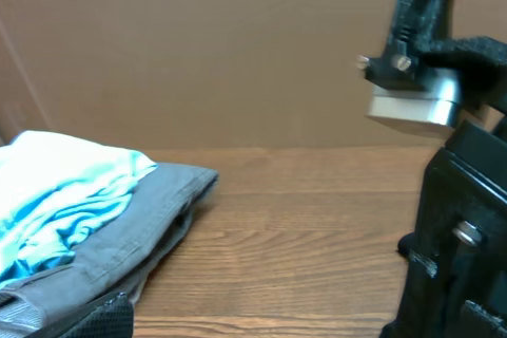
If the camera panned left, would the grey garment @ <123, 249>'s distance from the centre of the view grow?
=> no
Which way should the light blue garment @ <46, 186> slide to reach the farther side edge of the photo, left or right?
=> right
To centre the light blue garment @ <46, 186>, which direction would be counterproductive to pan, left or right?
=> right
